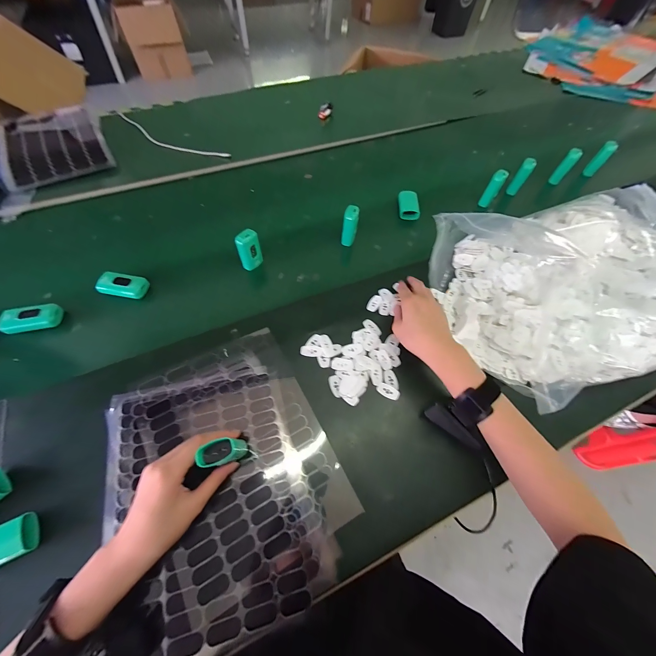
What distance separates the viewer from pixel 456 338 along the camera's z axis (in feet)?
1.373

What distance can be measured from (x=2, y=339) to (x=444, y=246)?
26.98 inches

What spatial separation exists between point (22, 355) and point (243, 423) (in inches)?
13.56

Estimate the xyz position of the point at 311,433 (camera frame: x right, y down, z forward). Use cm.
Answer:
(-2.0, 13.4, 35.0)

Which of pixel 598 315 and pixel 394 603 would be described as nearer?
pixel 394 603

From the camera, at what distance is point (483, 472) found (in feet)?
1.131

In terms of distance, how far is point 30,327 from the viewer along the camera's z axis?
15.68 inches

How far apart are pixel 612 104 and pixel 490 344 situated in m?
1.066

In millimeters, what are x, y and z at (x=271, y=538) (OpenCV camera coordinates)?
(-61, 226, 297)

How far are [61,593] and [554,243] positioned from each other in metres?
0.742

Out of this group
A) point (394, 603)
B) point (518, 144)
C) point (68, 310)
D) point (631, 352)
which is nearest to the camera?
point (394, 603)

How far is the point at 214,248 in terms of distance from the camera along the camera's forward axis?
0.521m

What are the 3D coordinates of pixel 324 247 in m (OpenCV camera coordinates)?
(-0.006, -0.163, 0.564)

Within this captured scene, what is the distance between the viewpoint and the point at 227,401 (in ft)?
1.181

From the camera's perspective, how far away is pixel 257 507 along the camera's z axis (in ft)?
1.015

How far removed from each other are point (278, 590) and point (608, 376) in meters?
0.495

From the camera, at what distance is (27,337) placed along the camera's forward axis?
0.403 meters

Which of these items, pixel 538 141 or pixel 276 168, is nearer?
pixel 276 168

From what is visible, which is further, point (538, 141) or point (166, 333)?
point (538, 141)

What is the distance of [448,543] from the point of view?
81.4cm

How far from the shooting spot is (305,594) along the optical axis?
0.281m

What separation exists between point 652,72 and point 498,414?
1.436 m

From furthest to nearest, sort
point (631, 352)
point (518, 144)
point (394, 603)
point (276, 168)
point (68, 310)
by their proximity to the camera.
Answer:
point (518, 144), point (276, 168), point (68, 310), point (631, 352), point (394, 603)
